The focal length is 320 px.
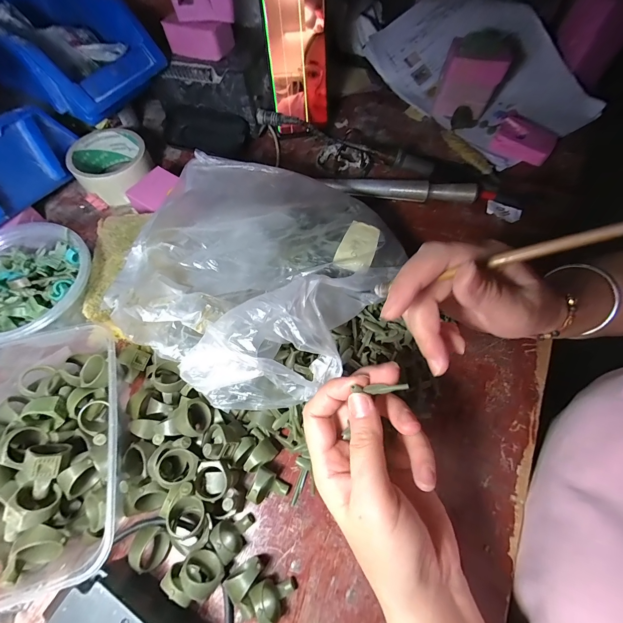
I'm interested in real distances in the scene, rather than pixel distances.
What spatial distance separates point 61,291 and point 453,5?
0.73 metres

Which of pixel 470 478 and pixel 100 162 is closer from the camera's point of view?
pixel 470 478

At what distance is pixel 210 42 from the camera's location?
361 mm

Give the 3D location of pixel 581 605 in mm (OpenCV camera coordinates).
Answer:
(146, 159, 172)

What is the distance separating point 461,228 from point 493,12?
38.4cm

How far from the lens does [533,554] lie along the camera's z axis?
21.1 centimetres

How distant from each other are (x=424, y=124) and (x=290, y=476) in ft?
1.63

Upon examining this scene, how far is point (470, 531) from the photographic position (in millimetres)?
246

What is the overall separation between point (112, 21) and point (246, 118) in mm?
165

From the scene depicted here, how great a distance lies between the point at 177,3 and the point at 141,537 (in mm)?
513

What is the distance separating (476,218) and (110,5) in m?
0.47

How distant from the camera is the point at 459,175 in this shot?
16.03 inches

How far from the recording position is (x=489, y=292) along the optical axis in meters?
0.17

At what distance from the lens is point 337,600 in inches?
8.95

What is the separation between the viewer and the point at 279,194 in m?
0.30

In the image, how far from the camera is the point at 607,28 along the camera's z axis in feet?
1.53

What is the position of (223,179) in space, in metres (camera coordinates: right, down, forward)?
(-0.083, -0.125, 0.300)

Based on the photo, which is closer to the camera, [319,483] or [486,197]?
[319,483]

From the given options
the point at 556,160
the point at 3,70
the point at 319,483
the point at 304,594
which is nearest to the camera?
the point at 319,483

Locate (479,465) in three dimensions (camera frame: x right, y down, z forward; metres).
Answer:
(0.141, 0.130, 0.267)

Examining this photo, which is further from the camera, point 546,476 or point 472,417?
point 472,417

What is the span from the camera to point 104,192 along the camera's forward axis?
370 mm

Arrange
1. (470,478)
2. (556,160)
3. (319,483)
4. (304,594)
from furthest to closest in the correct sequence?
(556,160), (470,478), (304,594), (319,483)
